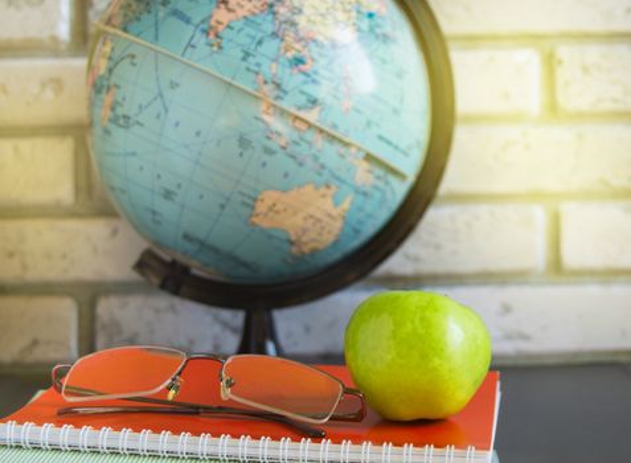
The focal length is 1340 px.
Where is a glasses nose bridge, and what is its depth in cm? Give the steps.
Location: (205, 357)
Opposite edges: (184, 361), (225, 363)
Size in the image = √((225 − 184)² + (363 − 361)²) = 41 px
Physical size ≈ 1.8 cm
Distance = focal length × physical size ÷ size in the image = 1340 × 1.8 ÷ 41 = 58.8 cm
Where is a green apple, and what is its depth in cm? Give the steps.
Location: (417, 353)
Opposite edges: (344, 339), (487, 368)
Size in the image = √((487 − 344)² + (368 − 339)²) = 146 px
Physical size ≈ 6.1 cm
Distance = focal length × physical size ÷ size in the image = 1340 × 6.1 ÷ 146 = 56.0 cm
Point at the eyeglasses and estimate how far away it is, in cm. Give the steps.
Location: (236, 384)
Opposite edges: (53, 373), (363, 400)
Size in the image = √((363 − 53)² + (400 − 373)²) = 311 px
Physical size ≈ 13.7 cm
Distance = focal length × physical size ÷ size in the image = 1340 × 13.7 ÷ 311 = 59.0 cm
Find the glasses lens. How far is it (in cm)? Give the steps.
Location: (122, 373)
Opposite edges: (64, 385), (185, 359)
Size in the image = √((185 − 64)² + (385 − 359)²) = 124 px
Physical size ≈ 5.6 cm
Distance = focal length × physical size ÷ size in the image = 1340 × 5.6 ÷ 124 = 60.5 cm
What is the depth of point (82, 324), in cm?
79.1
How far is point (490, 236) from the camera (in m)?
0.79
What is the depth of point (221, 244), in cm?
64.1
